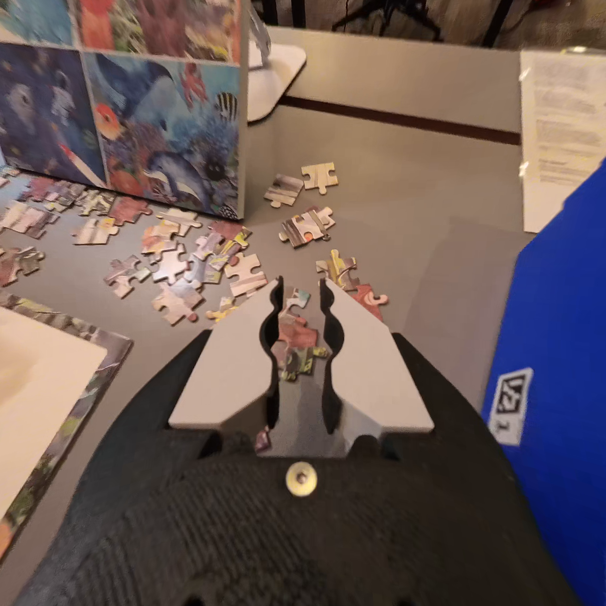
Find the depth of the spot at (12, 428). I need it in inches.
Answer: 7.2in
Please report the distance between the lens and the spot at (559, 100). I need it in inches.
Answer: 10.9in
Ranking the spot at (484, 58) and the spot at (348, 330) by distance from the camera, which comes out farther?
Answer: The spot at (484, 58)
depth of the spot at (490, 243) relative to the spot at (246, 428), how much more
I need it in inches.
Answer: 5.9in
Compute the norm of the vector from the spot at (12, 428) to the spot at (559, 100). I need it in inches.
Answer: 23.1in
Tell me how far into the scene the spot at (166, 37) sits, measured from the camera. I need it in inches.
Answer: 7.5in
